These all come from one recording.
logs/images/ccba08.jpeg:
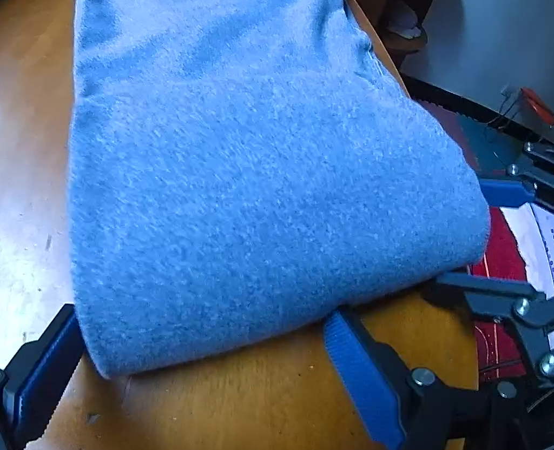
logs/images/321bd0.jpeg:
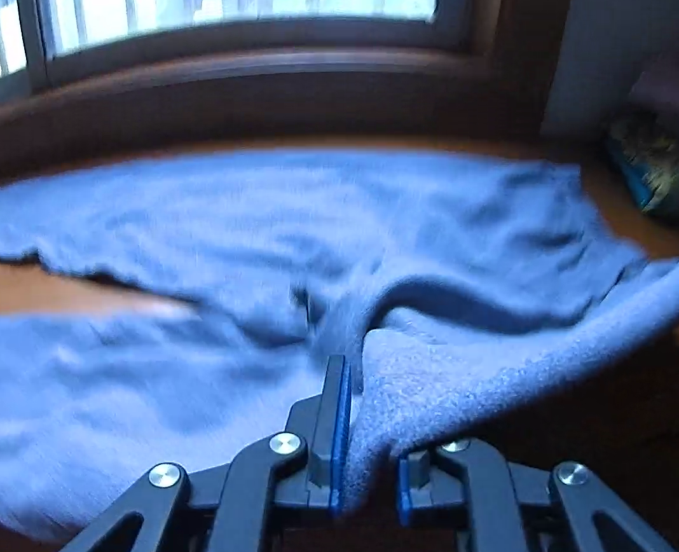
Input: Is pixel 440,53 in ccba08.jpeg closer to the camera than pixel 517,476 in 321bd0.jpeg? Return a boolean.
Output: False
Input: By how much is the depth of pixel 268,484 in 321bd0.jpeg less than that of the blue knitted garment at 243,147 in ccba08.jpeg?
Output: 5.4cm
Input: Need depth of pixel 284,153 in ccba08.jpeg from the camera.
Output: 12.1cm
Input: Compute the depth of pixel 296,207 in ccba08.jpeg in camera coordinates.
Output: 11.4cm
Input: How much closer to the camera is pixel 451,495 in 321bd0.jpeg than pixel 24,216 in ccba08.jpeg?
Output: 4.3cm
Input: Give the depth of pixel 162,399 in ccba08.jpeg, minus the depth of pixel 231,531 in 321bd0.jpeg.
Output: 4.5cm
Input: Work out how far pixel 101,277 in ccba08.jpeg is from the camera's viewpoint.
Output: 8.8cm
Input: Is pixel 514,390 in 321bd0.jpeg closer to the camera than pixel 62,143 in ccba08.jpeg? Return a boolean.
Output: True
